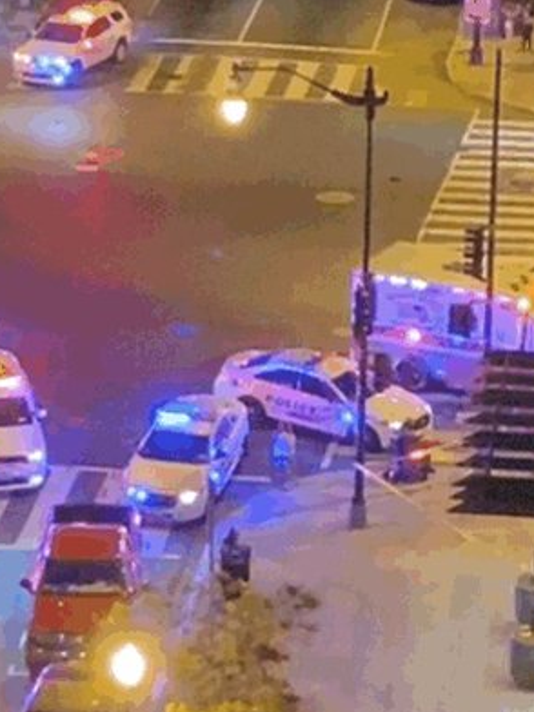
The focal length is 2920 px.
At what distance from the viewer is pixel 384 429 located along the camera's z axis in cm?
4387

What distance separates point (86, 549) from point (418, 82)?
28116 mm

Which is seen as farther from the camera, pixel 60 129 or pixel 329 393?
pixel 60 129

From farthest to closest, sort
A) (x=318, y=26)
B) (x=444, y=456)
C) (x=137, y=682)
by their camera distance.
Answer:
1. (x=318, y=26)
2. (x=444, y=456)
3. (x=137, y=682)

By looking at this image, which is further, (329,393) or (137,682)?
(329,393)

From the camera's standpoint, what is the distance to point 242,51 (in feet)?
220

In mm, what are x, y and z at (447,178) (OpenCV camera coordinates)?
(3570, -3500, 57843)

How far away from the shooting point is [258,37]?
68.1m

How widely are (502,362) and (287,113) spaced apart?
23.5 metres

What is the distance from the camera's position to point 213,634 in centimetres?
3306

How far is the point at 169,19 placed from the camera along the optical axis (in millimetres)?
69339

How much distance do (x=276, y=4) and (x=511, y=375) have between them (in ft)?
108

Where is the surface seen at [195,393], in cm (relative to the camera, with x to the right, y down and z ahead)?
(-114, 59, 4667)

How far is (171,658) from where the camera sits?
35307 mm

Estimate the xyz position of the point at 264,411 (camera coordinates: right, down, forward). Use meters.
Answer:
(-0.04, 0.85, 44.96)

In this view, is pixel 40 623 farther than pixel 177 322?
No

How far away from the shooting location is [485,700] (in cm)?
3587

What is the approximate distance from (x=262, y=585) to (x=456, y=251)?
40.9 feet

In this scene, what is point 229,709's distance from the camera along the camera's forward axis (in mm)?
28053

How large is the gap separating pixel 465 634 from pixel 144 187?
69.5ft

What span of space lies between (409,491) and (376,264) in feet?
21.8

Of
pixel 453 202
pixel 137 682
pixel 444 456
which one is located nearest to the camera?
pixel 137 682

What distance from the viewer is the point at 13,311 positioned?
50.3 m
